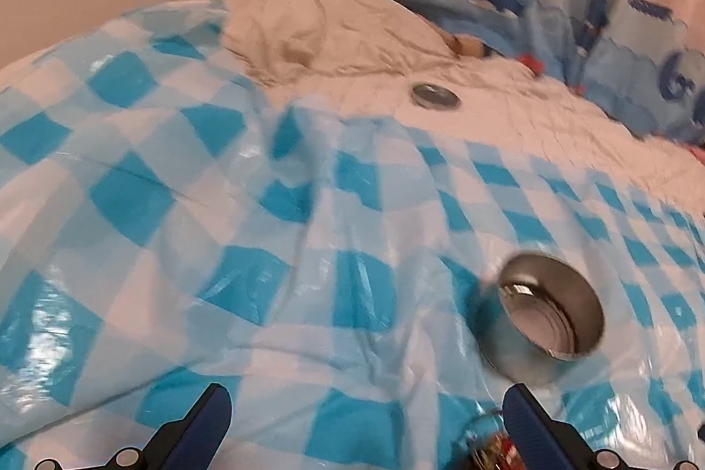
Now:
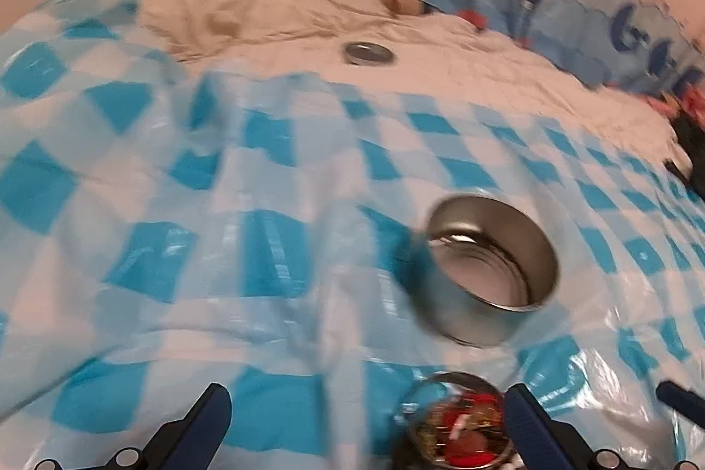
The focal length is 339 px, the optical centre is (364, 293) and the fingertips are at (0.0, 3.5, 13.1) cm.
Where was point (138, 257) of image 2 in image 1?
[233, 279]
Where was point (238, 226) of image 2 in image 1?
[333, 263]
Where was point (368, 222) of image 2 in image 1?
[447, 272]
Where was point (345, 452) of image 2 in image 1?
[419, 469]
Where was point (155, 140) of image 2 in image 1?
[246, 167]
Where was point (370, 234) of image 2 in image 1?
[449, 282]
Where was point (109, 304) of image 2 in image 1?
[201, 319]
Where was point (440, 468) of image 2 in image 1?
out of view
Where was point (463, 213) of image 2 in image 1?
[525, 268]
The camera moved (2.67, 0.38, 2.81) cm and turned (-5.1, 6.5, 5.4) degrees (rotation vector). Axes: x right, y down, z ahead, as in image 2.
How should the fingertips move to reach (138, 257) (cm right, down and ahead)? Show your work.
Match in image 1: (233, 279)
Lens distortion: too large to triangulate
Estimated depth ≈ 17.9 cm
Right of the camera ≈ -14.3 cm
Down from the camera ≈ -2.2 cm
From the fingertips = (right, down, depth) - fingertips = (-14.3, -2.2, 17.9) - (0.0, 3.5, 13.1) = (-14.3, -5.7, 4.8) cm
Between the fingers? no
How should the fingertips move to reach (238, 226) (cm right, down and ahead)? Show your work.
Match in image 1: (333, 263)
Lens distortion: too large to triangulate
Estimated depth ≈ 19.1 cm
Right of the camera ≈ -7.5 cm
Down from the camera ≈ -4.0 cm
From the fingertips = (right, down, depth) - fingertips = (-7.5, -4.0, 19.1) - (0.0, 3.5, 13.1) = (-7.5, -7.5, 6.0) cm
Between the fingers? no
